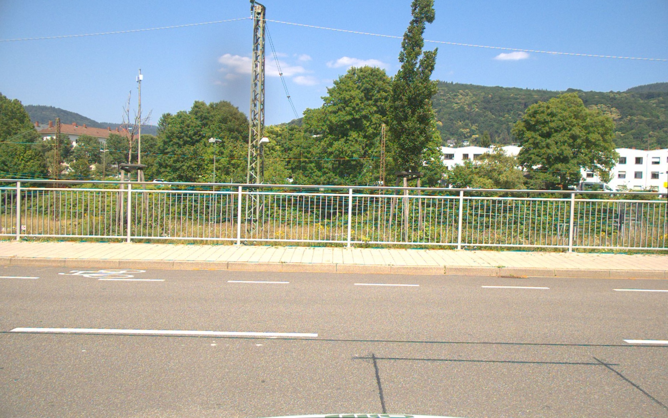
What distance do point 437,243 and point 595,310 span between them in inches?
257

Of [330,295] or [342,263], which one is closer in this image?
[330,295]

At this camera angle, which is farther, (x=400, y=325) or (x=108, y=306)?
(x=108, y=306)

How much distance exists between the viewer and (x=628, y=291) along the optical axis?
814 cm

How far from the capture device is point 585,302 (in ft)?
23.4

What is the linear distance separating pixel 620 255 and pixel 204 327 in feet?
29.7

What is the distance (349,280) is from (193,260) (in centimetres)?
337

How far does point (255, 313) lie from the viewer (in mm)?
6133

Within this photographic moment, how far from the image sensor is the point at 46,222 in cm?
1471

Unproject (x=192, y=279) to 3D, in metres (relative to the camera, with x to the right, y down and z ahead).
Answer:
(-2.20, 1.05, 8.41)

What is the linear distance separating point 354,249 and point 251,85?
17.2 m

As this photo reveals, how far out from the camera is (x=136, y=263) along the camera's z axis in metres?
10.3

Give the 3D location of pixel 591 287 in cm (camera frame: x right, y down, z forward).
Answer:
(375, 116, 837)

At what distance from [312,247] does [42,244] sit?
5.49 m

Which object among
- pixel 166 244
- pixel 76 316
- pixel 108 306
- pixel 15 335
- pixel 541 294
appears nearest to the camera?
pixel 15 335

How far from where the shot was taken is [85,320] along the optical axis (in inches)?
224

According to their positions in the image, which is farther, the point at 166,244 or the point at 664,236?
the point at 664,236

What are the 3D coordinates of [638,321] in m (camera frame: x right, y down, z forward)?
(3.26, 1.21, 6.13)

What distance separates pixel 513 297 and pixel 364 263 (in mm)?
3373

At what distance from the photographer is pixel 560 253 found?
1145 cm

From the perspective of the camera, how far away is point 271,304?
6.66 m

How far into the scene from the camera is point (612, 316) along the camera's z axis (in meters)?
6.34

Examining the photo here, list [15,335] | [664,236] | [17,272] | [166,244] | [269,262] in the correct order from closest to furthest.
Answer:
[15,335]
[17,272]
[269,262]
[166,244]
[664,236]
